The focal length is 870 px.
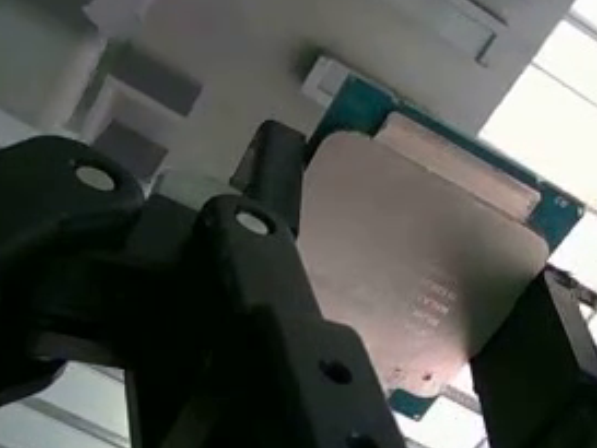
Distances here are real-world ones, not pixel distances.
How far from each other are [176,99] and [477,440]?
235 mm

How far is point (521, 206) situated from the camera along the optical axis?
137 millimetres

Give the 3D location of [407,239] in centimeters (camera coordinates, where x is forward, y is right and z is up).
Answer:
(13.8, 1.8, -0.3)

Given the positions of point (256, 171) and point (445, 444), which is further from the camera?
point (445, 444)

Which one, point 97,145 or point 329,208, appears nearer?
point 329,208

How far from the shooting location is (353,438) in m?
0.077

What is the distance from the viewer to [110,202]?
10.3 centimetres

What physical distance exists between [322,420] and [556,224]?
7.6cm

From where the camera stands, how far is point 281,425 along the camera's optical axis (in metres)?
0.077

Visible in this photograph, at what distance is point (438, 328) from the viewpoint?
0.480 ft

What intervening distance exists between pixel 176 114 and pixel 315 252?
204mm

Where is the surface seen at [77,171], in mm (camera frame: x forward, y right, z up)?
(107, -27, 6)

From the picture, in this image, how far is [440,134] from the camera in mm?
134

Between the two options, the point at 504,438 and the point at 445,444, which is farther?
the point at 445,444

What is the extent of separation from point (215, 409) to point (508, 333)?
0.070 meters

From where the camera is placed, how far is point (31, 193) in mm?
98

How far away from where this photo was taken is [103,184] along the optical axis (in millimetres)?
106
